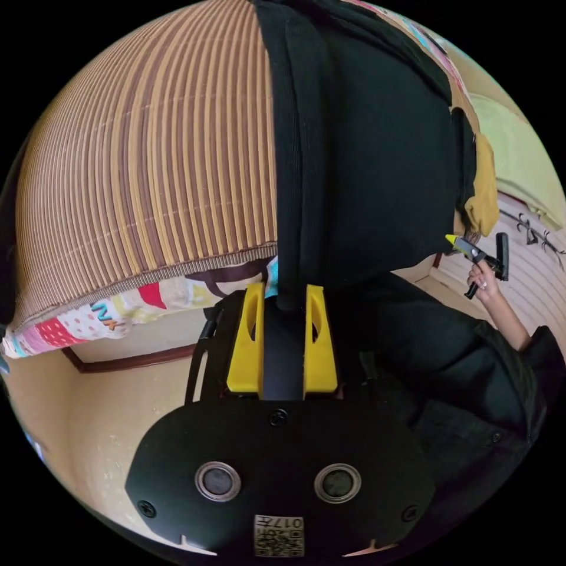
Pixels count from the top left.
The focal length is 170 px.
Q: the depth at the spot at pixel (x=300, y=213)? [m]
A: 0.195 metres, roughly.
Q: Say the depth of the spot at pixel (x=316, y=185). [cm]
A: The depth is 17.4 centimetres.
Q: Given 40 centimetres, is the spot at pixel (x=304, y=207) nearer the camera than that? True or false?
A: True
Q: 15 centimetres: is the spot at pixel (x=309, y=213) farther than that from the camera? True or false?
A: True
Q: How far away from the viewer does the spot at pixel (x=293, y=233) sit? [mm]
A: 205 millimetres.
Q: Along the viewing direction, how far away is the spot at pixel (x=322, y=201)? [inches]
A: 7.4 inches, roughly.
